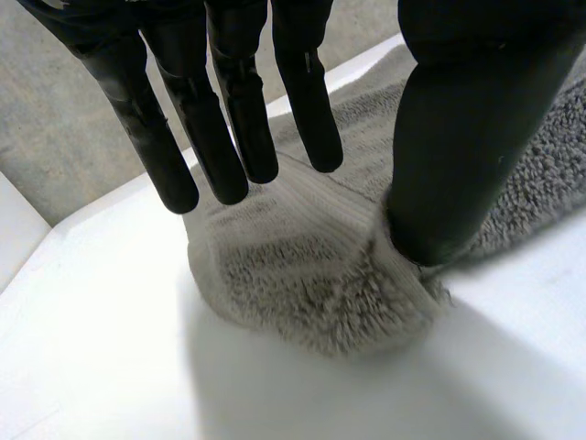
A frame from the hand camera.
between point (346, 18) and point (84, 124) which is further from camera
Point (346, 18), it's more distant.

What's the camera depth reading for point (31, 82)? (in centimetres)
Somewhere near 56 centimetres.

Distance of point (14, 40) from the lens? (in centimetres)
The depth is 53 centimetres.

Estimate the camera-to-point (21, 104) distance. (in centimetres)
It's roughly 56 centimetres from the lens.

